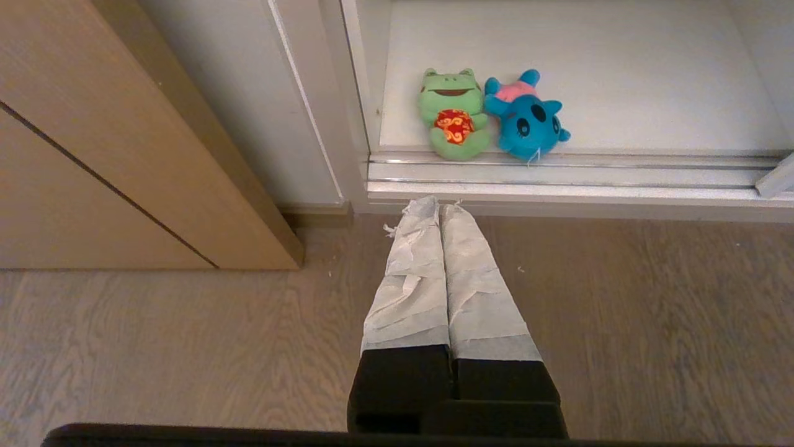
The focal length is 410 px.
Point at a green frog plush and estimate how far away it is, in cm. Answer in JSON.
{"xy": [450, 94], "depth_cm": 73.6}
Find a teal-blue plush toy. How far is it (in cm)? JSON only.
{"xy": [533, 131], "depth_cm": 68.6}
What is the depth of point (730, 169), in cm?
74.1
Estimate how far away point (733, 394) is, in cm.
64.5
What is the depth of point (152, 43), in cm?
32.5
